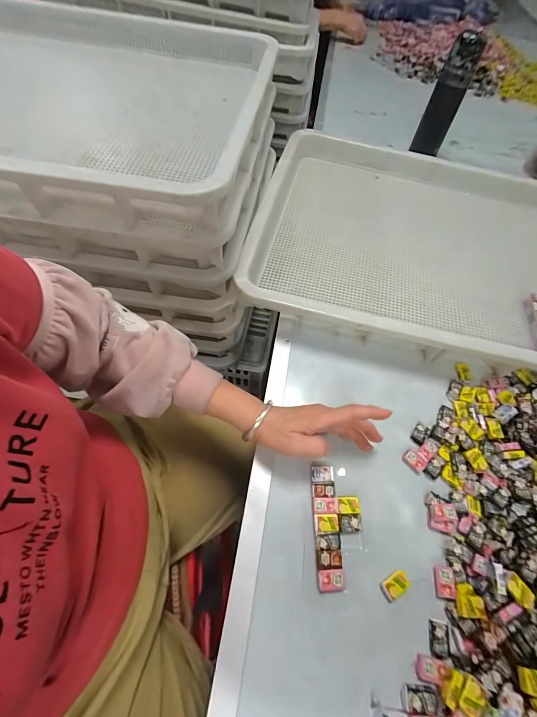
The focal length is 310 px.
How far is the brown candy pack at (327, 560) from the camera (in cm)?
32.6
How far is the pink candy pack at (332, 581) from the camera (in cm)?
31.9
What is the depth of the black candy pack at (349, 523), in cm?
34.6
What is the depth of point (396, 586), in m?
0.32
